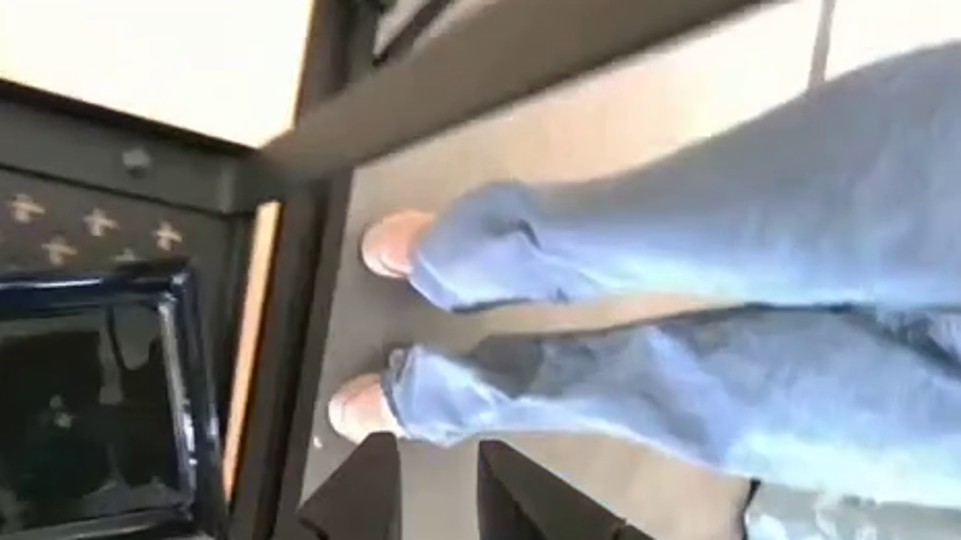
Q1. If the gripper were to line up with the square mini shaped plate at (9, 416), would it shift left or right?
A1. left

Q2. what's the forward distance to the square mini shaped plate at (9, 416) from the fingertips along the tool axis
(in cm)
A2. 3.8 cm

